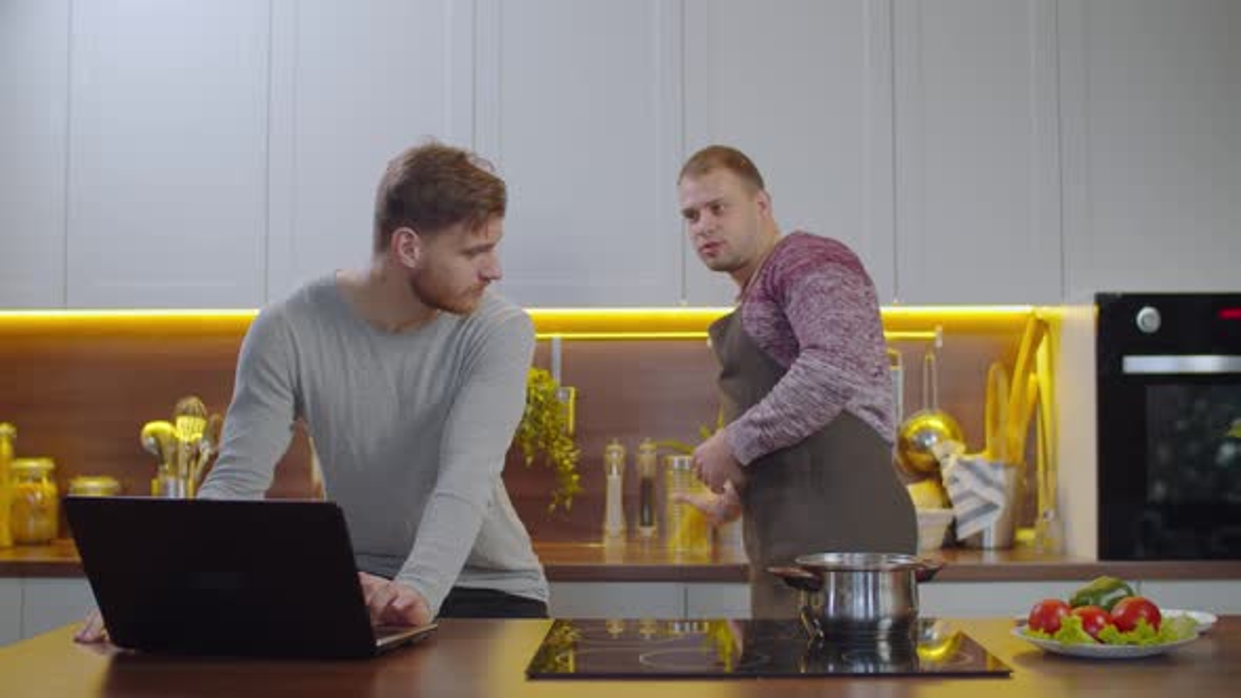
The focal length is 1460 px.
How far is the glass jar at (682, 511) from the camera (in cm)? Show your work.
Edges: (684, 454), (689, 555)
Real size ~ 23.2 cm
Size in pixels = sqrt((689 - 684)**2 + (555 - 454)**2) = 101 px
Depth = focal length * real size / size in pixels = 1460 * 23.2 / 101 = 335.4 cm
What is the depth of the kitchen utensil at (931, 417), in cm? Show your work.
Edges: (938, 350), (898, 462)
Real size ~ 28.4 cm
Size in pixels = sqrt((938 - 898)**2 + (462 - 350)**2) = 119 px
Depth = focal length * real size / size in pixels = 1460 * 28.4 / 119 = 348.4 cm
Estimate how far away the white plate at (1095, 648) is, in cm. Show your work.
Edges: (1013, 634), (1192, 642)
Real size ~ 19.3 cm
Size in pixels = sqrt((1192 - 1013)**2 + (642 - 634)**2) = 179 px
Depth = focal length * real size / size in pixels = 1460 * 19.3 / 179 = 157.4 cm
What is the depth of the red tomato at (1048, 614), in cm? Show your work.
Edges: (1028, 614), (1068, 614)
Real size ~ 4.4 cm
Size in pixels = 1068 - 1028 = 40 px
Depth = focal length * real size / size in pixels = 1460 * 4.4 / 40 = 160.6 cm
